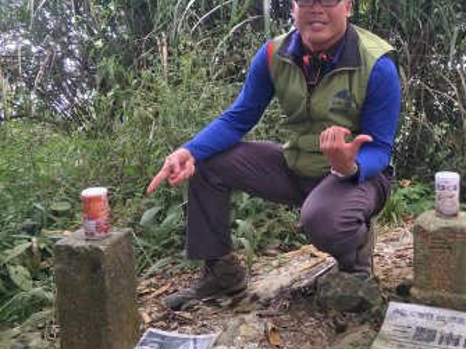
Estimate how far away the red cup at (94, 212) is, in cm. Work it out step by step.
Endpoints: (94, 186), (97, 238)
Actual span ≈ 17.6 cm
Span in pixels = √((97 - 94)² + (238 - 186)²) = 52 px
Focal length ≈ 640 px
Distance from the camera = focal length × actual span / span in pixels = 640 × 17.6 / 52 = 216.6 cm
